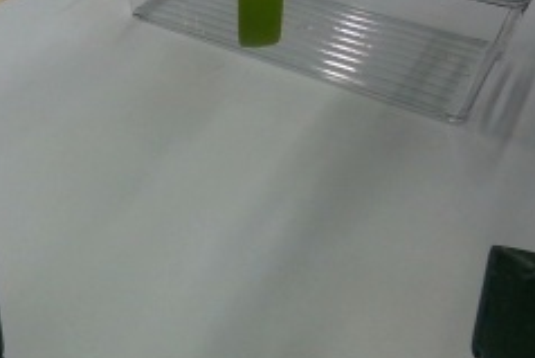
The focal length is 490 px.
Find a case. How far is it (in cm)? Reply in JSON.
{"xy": [261, 1], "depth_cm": 15.1}
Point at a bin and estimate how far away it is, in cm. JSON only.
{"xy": [396, 59], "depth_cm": 32.9}
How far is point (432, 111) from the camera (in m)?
0.296
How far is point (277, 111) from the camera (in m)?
0.305
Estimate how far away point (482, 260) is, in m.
0.234
